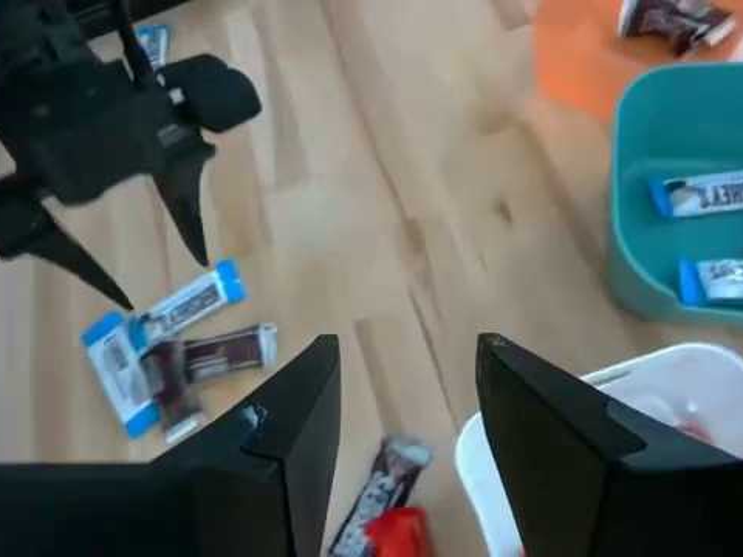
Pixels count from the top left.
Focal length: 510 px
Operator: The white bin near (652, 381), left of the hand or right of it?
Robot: right
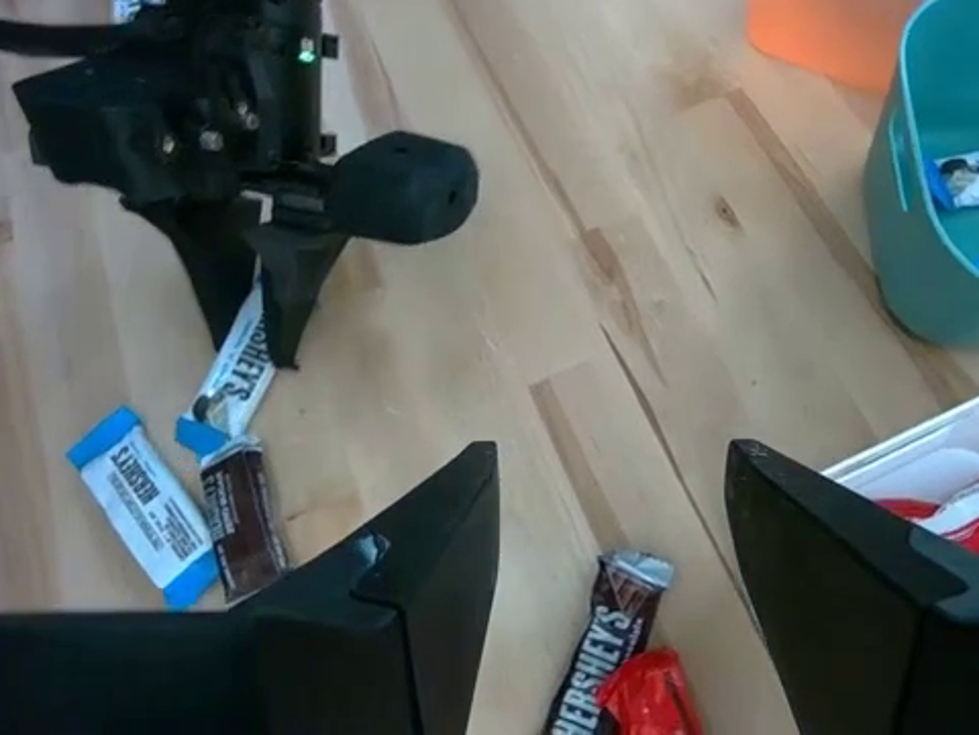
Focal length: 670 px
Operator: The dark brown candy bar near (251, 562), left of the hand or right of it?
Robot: left
